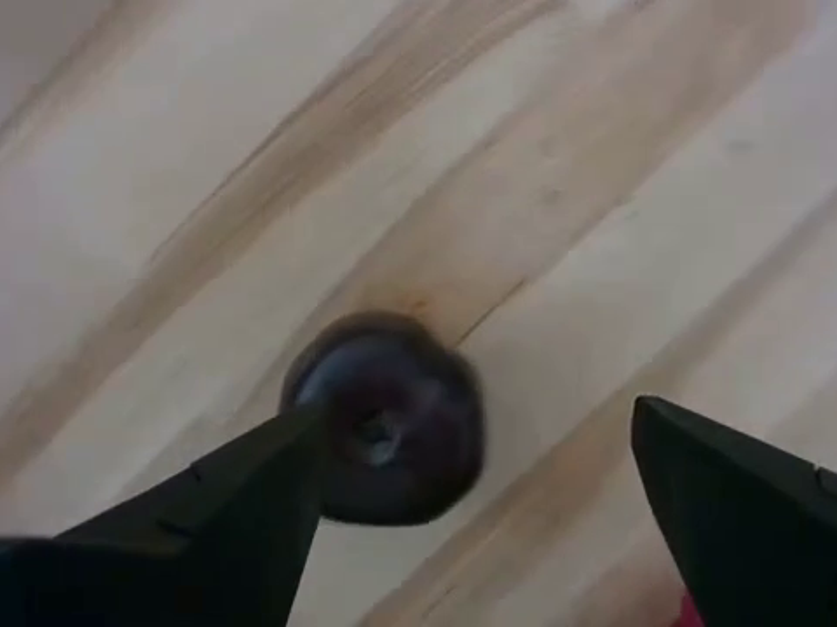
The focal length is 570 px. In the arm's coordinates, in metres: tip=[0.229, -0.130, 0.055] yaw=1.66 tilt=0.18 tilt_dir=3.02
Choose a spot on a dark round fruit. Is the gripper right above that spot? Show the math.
Dark round fruit: at (391, 385)
Going straight down, the gripper lands at: (469, 370)
Offset right in the image ≈ -0.019 m
Offset up in the image ≈ -0.001 m
Image right, in the arm's axes = (cos(yaw), sin(yaw)) = (cos(1.66), sin(1.66)) = (-0.089, 0.996)
Image up, in the arm's axes = (-sin(yaw), cos(yaw)) = (-0.996, -0.089)
Move = offset right × image right + offset up × image up = -0.019 × (-0.089, 0.996) + (-0.001) × (-0.996, -0.089) = (0.003, -0.019) m
New position = tip + move = (0.229, -0.130) + (0.003, -0.019) = (0.232, -0.149) m
Distance to move = √(0.003² + (-0.019)²) = 0.019 m
Lined up (within 0.02 m)? 0.019 < 0.02, so yes
